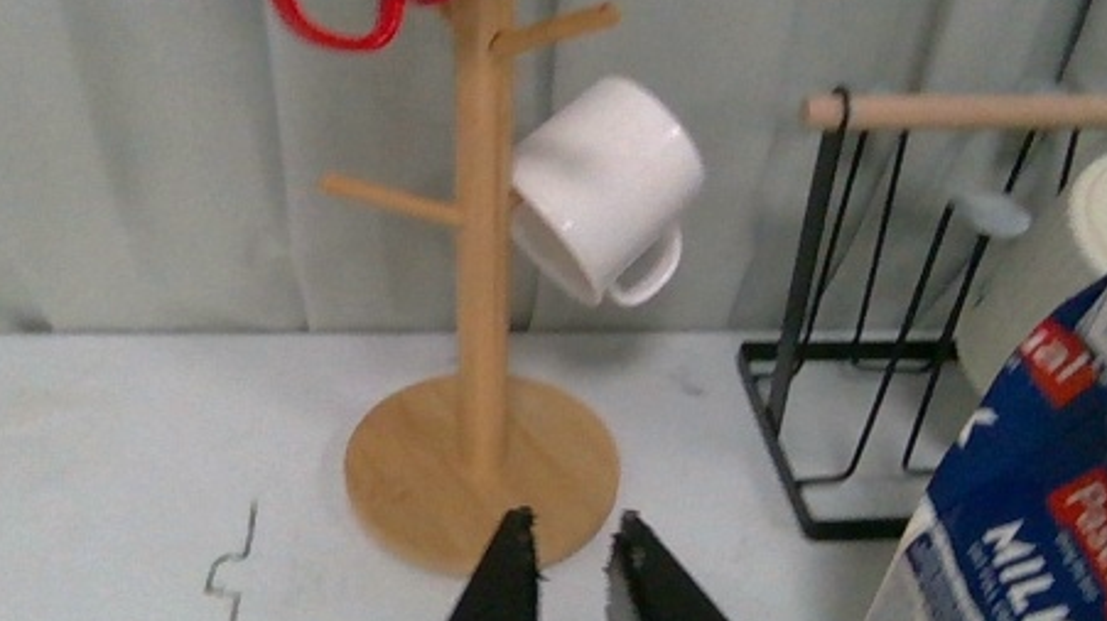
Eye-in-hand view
Q: In terms of width, is the small white mug larger than 100 mm? Answer yes or no.
A: no
Q: Image question: is the wooden mug tree up or down from the small white mug?
A: down
